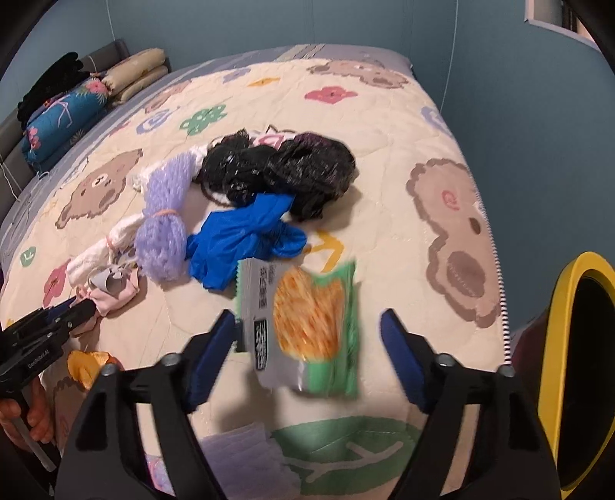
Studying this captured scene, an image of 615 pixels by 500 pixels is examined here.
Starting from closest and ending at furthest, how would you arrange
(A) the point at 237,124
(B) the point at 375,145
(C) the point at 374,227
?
(C) the point at 374,227, (B) the point at 375,145, (A) the point at 237,124

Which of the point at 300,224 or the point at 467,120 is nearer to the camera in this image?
the point at 300,224

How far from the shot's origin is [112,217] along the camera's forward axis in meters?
0.238

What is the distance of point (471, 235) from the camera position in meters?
0.163

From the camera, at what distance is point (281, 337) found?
0.321 feet

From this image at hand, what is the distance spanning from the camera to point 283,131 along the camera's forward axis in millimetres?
284

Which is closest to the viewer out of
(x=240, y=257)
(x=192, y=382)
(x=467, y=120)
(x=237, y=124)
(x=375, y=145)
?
(x=192, y=382)

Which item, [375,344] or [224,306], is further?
[224,306]

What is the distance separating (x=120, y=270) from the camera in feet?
0.540

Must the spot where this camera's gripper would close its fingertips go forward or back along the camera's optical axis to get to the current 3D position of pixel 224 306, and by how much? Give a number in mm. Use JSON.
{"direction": "forward", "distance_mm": 23}

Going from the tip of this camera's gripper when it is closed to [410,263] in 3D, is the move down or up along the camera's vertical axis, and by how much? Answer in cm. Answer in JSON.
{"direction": "up", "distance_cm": 2.7}

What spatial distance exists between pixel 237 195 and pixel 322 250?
0.086m

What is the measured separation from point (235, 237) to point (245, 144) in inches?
5.81

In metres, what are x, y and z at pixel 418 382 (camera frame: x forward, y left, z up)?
(0.065, -0.037, -0.045)

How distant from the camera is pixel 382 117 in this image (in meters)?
0.275

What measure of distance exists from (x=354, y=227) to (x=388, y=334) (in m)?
0.098

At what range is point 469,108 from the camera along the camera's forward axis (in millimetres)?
798

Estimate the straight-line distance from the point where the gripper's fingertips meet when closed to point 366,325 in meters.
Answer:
0.035

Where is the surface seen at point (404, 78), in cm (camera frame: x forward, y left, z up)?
(40.5, -22.0, 39.1)

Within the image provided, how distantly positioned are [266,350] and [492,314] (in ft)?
0.503

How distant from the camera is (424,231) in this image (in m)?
0.167

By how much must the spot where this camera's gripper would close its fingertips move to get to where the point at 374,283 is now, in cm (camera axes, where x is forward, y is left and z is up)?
(2.0, -4.2, 1.4)

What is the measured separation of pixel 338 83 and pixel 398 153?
243mm

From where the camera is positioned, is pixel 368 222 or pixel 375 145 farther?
pixel 375 145

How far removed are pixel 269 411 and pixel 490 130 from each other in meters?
1.059

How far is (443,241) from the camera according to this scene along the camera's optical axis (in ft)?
0.527

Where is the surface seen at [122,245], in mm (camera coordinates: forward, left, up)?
(195, 199, 4)
